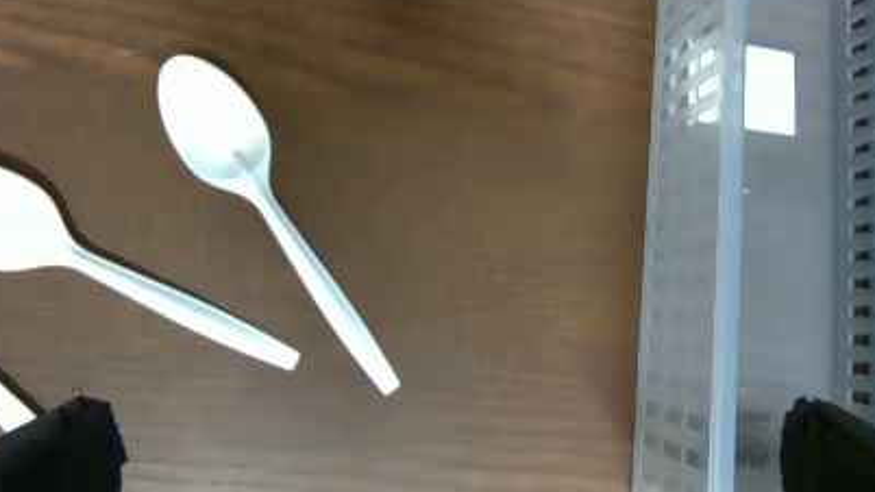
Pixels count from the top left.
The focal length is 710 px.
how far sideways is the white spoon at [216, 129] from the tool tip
Should be 9.8 centimeters to the left.
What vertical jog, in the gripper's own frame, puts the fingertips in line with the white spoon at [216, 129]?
Shift 3.9 centimeters down.
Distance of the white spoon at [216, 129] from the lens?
Depth: 30.6 centimeters.
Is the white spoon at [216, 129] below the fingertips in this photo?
No.
